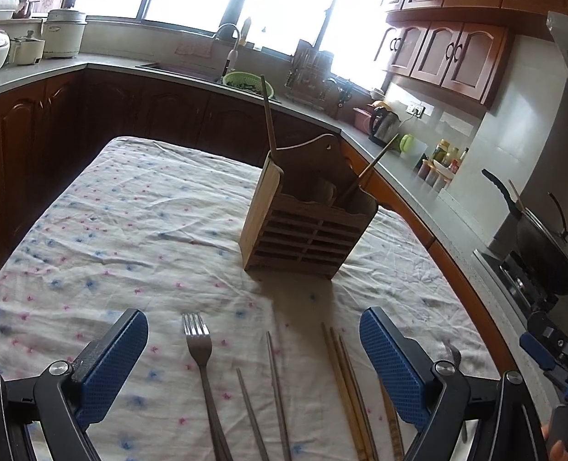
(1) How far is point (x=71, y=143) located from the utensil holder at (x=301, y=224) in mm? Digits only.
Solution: 1536
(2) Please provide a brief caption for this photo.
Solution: Robotic grippers are positioned over a cloth-covered table with utensils in a kitchen.
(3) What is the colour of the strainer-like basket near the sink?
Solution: The basket near the sink is green.
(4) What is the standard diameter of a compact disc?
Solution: Approximately 12 centimetres.
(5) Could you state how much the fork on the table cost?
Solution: The photo does not reveal its price.
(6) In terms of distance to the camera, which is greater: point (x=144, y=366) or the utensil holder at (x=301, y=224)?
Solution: utensil holder at (x=301, y=224)
